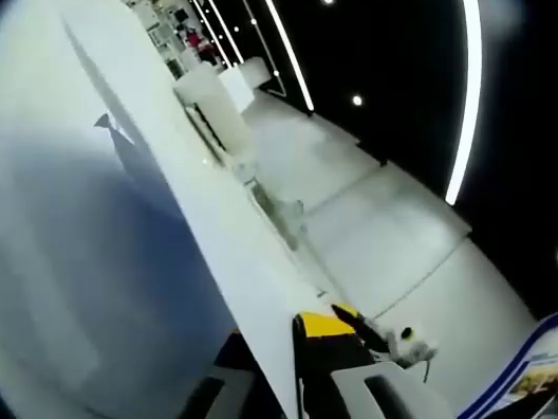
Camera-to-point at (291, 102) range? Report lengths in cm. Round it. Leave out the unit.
539
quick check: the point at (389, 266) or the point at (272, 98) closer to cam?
point at (389, 266)
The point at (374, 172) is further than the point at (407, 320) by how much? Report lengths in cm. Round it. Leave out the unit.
134
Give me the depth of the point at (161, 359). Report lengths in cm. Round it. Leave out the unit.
8
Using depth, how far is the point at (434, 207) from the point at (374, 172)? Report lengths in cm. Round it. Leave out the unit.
109
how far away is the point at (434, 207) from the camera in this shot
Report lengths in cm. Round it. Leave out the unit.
245
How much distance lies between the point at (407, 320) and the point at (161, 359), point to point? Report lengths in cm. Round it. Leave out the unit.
248
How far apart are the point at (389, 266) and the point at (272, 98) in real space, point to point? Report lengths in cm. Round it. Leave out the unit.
566
